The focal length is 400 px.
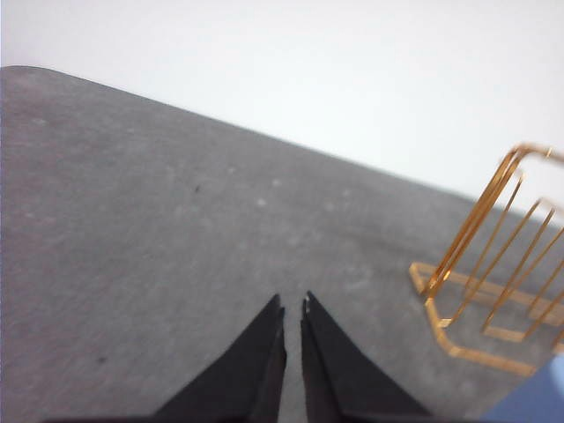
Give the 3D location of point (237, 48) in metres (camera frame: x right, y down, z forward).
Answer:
(-0.091, -0.264, 0.654)

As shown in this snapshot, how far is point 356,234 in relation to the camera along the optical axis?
495mm

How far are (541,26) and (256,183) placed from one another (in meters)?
0.530

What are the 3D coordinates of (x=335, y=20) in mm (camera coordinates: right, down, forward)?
(66, -302, 637)

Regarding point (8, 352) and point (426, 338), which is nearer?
point (8, 352)

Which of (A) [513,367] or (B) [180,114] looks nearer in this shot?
(A) [513,367]

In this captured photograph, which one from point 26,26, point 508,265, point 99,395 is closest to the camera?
point 99,395

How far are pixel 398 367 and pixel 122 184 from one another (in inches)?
12.73

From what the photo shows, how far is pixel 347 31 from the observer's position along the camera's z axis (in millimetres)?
644

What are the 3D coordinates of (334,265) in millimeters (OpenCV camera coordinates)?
(43, 58, 420)

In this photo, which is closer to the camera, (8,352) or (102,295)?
(8,352)

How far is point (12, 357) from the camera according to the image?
8.97 inches

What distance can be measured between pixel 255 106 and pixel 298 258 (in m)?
0.376

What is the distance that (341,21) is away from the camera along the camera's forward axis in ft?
2.094

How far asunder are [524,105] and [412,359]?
567 mm

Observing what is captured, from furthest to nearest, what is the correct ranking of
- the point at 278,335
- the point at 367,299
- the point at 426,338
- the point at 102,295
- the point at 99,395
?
the point at 367,299, the point at 426,338, the point at 102,295, the point at 99,395, the point at 278,335

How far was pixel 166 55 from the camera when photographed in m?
0.659

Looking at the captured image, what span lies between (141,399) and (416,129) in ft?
2.058

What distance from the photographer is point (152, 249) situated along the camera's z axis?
13.72 inches

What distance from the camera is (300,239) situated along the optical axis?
44.3 cm

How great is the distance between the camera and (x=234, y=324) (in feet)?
0.995

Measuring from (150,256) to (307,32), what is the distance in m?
0.467

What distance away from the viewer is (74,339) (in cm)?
25.1
